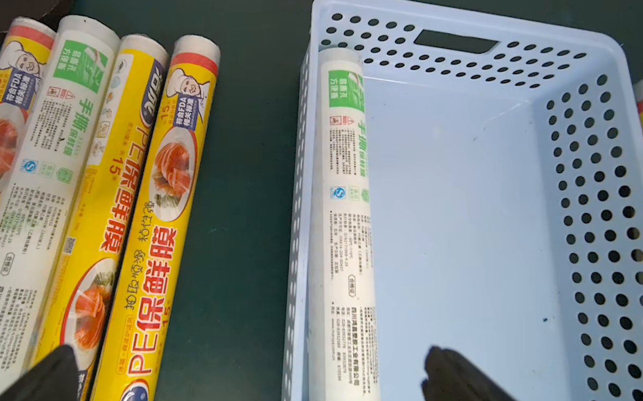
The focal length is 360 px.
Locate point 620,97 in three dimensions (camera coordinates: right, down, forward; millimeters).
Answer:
(221, -75, 310)

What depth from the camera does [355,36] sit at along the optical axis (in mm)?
287

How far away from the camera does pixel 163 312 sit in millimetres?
237

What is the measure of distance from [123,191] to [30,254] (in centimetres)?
6.8

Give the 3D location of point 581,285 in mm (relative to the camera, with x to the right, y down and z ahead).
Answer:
(201, 61, 333)

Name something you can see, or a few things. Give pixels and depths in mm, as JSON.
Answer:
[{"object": "light-blue basket", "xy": [464, 17], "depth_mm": 282}]

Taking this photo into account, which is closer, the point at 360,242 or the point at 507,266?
the point at 360,242

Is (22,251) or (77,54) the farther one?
(77,54)

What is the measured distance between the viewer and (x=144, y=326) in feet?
0.741

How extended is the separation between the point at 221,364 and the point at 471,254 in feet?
0.732

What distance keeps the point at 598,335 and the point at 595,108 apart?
0.165 m

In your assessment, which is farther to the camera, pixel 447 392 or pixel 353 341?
pixel 353 341

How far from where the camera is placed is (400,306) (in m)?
0.312

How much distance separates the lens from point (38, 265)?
210 mm

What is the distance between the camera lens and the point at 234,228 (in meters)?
0.290

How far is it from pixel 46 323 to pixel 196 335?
0.102m

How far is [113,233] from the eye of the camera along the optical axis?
0.766ft

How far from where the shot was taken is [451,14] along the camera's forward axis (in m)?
0.279
